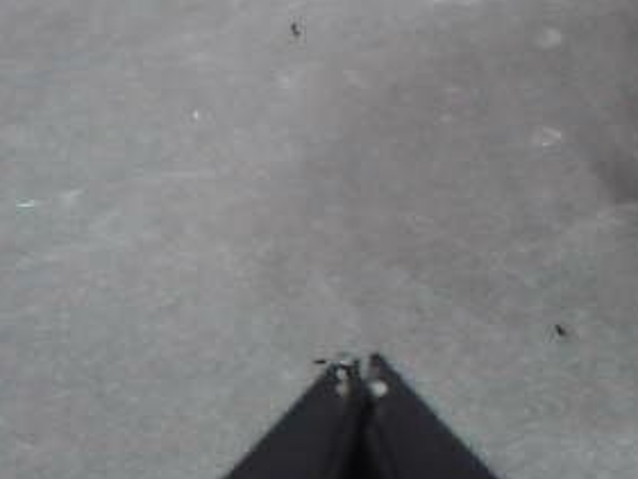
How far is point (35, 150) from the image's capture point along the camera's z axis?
1.490ft

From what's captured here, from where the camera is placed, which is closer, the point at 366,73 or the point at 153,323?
the point at 153,323

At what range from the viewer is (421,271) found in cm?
33.9

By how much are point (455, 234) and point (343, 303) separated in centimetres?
4.8

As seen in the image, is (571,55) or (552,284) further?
(571,55)

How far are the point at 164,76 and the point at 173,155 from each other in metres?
0.078

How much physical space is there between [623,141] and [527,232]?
0.064 meters

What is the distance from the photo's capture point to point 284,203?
0.386 meters

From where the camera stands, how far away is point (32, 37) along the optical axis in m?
0.564

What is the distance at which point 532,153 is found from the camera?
38.3 cm

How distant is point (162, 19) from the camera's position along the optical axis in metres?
0.553

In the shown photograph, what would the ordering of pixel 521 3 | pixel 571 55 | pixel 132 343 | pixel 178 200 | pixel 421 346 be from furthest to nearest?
pixel 521 3 > pixel 571 55 > pixel 178 200 > pixel 132 343 > pixel 421 346

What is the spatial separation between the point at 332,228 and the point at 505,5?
186mm

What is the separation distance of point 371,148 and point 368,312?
9.9 centimetres

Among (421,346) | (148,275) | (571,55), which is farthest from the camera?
(571,55)

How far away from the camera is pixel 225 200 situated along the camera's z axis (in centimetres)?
39.4

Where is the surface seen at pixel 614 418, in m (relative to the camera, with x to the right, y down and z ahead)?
(0.079, 0.048, 0.275)

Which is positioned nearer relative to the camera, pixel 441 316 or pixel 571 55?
pixel 441 316

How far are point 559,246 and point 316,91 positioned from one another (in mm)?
157

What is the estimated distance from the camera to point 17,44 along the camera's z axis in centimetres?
55.8

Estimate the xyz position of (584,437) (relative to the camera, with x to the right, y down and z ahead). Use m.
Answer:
(0.070, 0.052, 0.272)

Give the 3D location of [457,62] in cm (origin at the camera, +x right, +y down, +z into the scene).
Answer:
(6.2, -7.9, 45.4)

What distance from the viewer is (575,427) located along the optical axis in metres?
0.275
